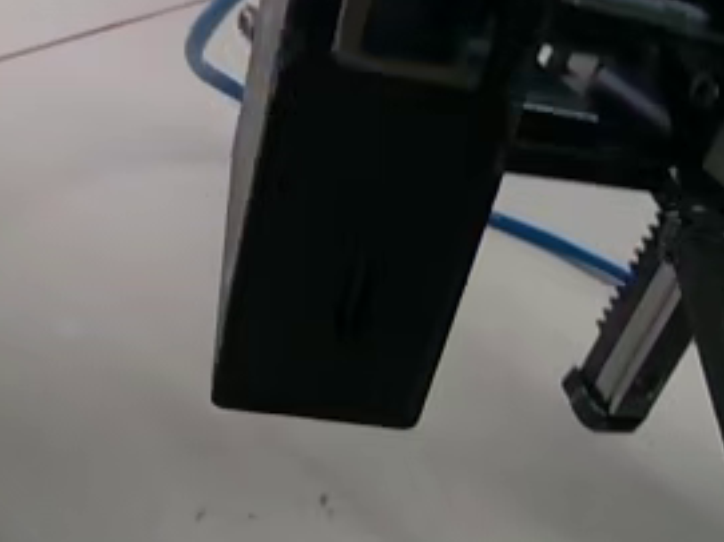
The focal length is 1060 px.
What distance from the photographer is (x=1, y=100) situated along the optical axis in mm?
299

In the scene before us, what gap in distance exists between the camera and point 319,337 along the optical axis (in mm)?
119

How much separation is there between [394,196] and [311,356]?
0.023 metres

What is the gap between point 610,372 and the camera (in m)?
0.188

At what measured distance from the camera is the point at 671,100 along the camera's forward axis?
0.482ft

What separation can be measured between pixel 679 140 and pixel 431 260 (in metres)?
0.051

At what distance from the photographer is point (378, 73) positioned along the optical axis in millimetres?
100

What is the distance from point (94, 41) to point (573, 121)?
237mm

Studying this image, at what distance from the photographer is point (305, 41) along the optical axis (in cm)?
9.7

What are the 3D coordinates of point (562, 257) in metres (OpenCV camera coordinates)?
(0.064, -0.005, 0.358)

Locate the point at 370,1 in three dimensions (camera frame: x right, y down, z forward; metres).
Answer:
(0.001, -0.025, 0.096)

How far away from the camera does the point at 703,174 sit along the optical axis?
148mm

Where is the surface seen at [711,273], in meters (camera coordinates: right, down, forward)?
(0.030, 0.000, 0.097)

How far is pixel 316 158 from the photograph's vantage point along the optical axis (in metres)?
0.104

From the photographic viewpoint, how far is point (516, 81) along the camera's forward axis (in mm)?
105
